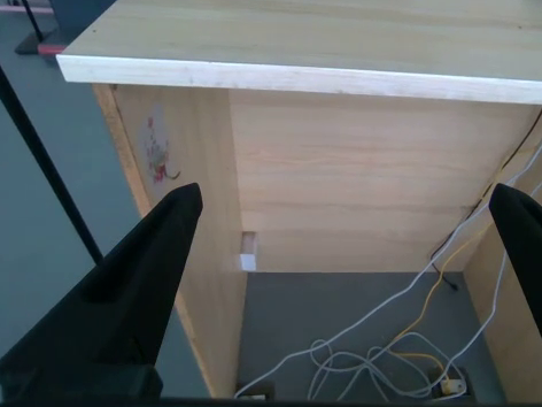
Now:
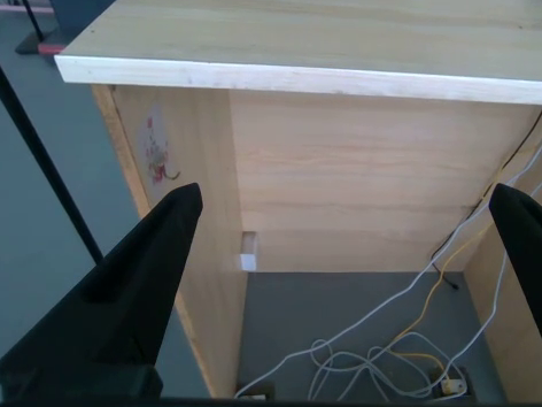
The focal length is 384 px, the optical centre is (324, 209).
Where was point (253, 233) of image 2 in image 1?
[252, 234]
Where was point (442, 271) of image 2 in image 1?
[442, 272]
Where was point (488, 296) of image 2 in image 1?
[488, 296]
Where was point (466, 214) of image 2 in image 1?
[466, 214]
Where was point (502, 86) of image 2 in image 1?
[502, 86]
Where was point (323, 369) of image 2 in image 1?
[322, 369]
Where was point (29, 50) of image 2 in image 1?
[28, 50]
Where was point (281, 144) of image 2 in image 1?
[281, 144]
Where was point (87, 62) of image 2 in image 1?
[89, 62]
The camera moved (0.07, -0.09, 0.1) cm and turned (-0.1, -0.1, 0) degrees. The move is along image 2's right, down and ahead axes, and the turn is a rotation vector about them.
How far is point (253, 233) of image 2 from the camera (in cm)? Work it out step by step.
Match in image 1: (252, 234)
Lens distortion: small
With the camera's turn undone = (252, 234) rotated by (0.1, 0.1, 0) degrees = (253, 233)
Parallax in x = 253 - 253 = 0 px, too small to triangulate
Estimated depth ≈ 111.6 cm
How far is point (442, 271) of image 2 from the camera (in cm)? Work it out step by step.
Match in image 1: (442, 272)
Lens distortion: small
With the camera's turn undone = (442, 272) rotated by (0.1, 0.1, 0) degrees = (443, 271)
Parallax in x = 443 - 442 = 1 px, too small to triangulate
Estimated depth ≈ 131.0 cm
